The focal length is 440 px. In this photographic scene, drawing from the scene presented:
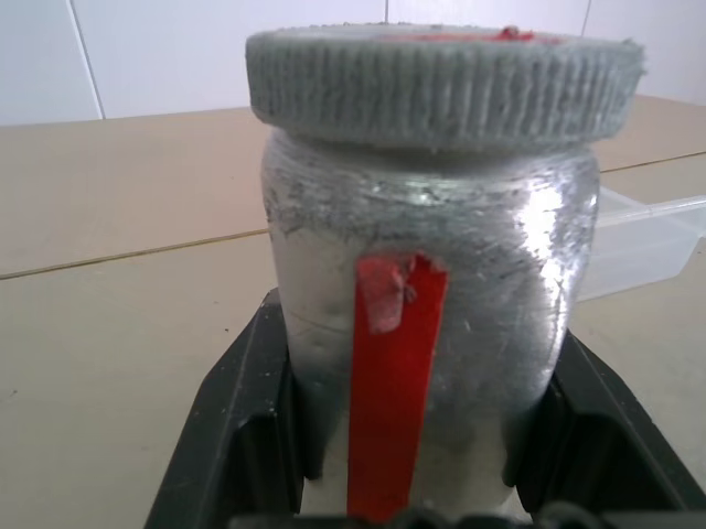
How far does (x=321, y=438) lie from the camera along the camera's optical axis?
0.066 meters

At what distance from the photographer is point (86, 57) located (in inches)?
20.09

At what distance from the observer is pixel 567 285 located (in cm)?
5.8

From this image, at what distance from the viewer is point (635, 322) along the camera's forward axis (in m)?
0.182

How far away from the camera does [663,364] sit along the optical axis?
160mm

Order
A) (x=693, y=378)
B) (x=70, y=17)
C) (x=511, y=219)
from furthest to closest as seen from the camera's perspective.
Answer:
1. (x=70, y=17)
2. (x=693, y=378)
3. (x=511, y=219)

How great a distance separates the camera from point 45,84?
0.505 m

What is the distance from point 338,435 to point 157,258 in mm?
197

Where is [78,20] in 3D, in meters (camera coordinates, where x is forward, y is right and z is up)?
(0.490, -0.314, 0.282)

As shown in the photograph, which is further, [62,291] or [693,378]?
[62,291]

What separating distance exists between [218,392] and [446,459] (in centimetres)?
3.4

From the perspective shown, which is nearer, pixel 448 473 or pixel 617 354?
pixel 448 473

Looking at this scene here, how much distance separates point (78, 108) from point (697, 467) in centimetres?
64.6

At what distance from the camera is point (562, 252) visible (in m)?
0.056

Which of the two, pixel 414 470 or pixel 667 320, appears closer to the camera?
pixel 414 470

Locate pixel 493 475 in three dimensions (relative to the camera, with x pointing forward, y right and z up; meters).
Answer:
(0.067, 0.022, -0.033)

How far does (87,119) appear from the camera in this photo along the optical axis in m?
0.538

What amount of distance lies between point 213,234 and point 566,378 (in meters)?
0.224

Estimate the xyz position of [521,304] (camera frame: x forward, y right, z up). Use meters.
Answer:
(0.055, 0.021, -0.005)

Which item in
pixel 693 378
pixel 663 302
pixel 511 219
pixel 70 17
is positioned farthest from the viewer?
pixel 70 17

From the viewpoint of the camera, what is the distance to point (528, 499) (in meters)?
0.068
